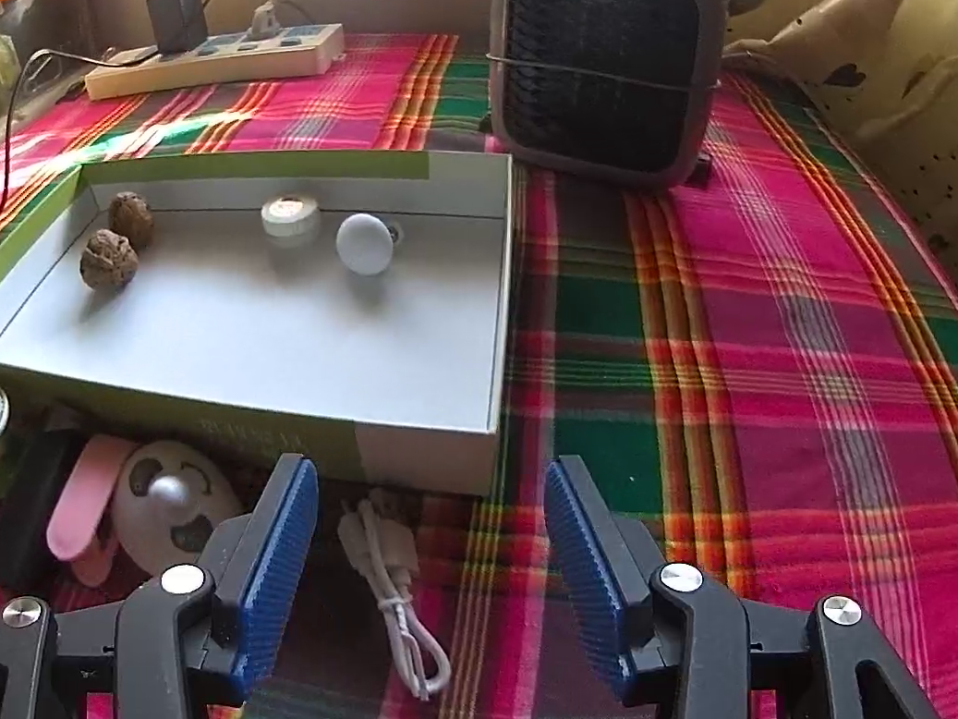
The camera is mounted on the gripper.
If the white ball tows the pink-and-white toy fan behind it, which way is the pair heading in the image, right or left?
right
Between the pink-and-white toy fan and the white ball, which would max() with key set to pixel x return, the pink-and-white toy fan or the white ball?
the white ball
